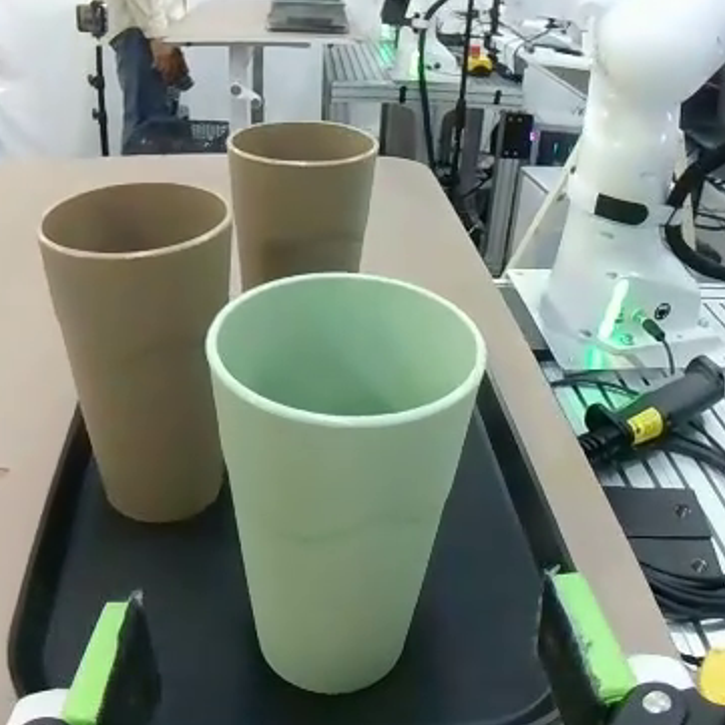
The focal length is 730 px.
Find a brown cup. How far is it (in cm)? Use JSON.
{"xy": [133, 284], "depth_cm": 27.5}
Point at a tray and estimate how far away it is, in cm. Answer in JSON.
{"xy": [468, 683], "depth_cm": 29.5}
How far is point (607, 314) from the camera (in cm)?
78.2
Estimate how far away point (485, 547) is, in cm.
36.6
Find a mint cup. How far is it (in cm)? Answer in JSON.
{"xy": [348, 374], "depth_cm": 27.6}
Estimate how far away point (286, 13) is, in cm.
197.1
